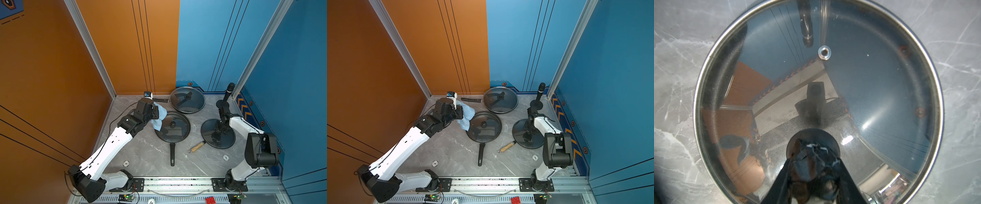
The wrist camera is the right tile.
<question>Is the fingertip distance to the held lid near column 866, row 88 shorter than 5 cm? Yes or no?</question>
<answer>No.</answer>
